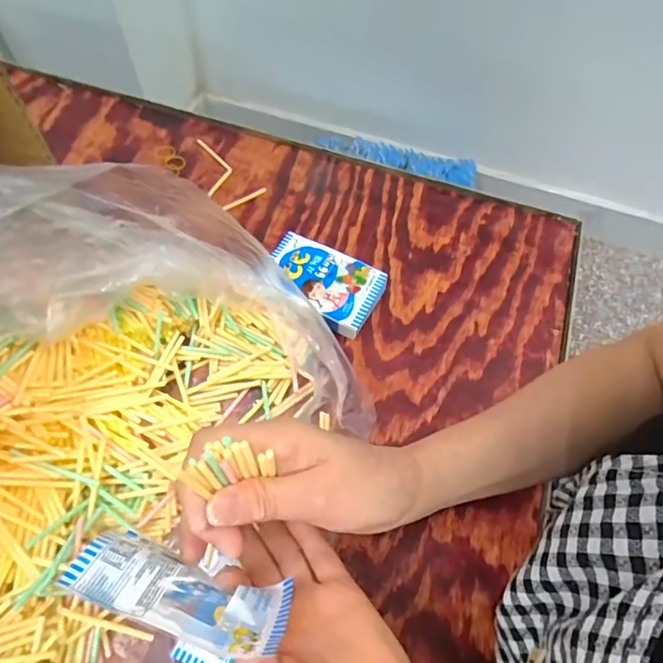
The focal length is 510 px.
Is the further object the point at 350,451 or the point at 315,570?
the point at 315,570

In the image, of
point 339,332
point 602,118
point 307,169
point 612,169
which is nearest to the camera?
point 339,332

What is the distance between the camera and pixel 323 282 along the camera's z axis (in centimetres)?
45.9

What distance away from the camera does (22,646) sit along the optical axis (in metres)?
0.315

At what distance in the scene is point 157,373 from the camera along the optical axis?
41.7 cm

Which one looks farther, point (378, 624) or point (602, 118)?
point (602, 118)

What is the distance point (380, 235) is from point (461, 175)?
77.4 cm

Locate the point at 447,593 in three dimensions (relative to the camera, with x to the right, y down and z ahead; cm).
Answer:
(8.3, 18.8, 36.5)

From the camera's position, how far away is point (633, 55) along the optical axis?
33.10 inches

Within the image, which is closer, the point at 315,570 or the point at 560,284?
the point at 315,570

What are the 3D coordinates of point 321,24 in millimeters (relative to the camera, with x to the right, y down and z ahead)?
(-21, -617, 1020)

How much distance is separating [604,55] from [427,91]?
360 mm

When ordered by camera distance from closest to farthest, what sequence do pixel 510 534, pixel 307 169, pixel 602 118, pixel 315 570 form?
pixel 315 570, pixel 510 534, pixel 307 169, pixel 602 118

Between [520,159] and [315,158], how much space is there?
0.837 m

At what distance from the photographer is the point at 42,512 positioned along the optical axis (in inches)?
13.78

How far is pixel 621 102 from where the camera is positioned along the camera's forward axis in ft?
3.225

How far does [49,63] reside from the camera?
1086 mm

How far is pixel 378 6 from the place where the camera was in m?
0.895

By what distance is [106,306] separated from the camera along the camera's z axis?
1.240 ft

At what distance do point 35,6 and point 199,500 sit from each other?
3.877 ft

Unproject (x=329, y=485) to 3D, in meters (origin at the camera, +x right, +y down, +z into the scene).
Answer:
(-0.001, 0.075, 0.248)

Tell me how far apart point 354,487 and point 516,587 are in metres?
0.107

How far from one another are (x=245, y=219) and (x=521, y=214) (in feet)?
0.962
